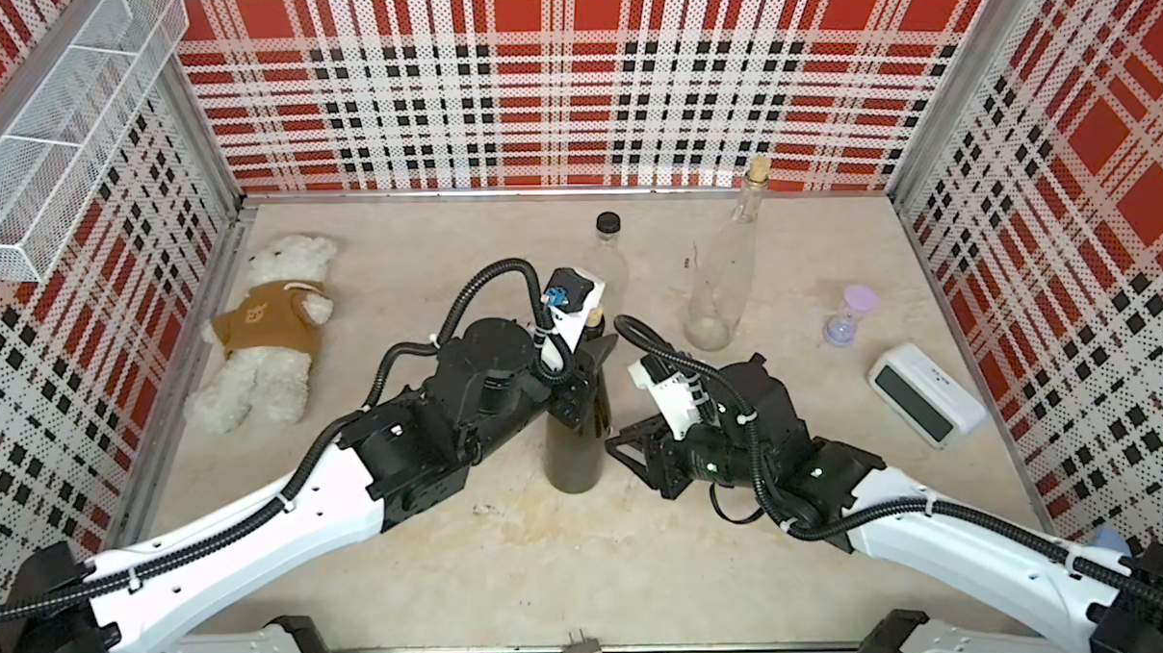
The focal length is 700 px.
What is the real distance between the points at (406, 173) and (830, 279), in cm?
74.1
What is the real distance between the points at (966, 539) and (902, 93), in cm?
82.0
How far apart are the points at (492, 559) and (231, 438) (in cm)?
38.5
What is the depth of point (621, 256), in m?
0.889
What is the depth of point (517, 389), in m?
0.540
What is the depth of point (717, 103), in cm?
115.9
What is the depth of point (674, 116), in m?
1.180
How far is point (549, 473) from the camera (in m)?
0.912
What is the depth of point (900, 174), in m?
1.232
